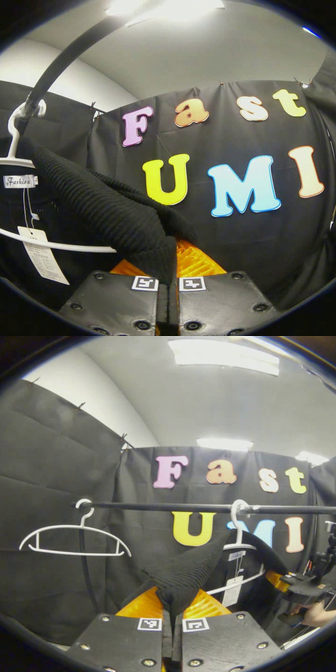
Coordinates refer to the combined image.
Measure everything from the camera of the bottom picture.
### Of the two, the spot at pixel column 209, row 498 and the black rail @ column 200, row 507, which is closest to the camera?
the black rail @ column 200, row 507

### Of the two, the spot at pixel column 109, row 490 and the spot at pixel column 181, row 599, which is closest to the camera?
the spot at pixel column 181, row 599

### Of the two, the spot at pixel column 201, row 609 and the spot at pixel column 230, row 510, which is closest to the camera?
the spot at pixel column 201, row 609

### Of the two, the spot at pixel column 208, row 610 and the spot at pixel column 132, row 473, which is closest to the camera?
the spot at pixel column 208, row 610

